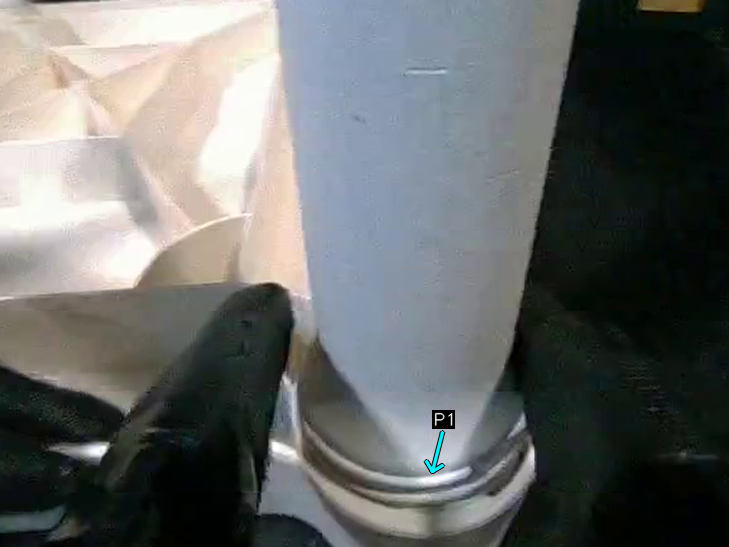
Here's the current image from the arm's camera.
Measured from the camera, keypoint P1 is 0.093 meters away.
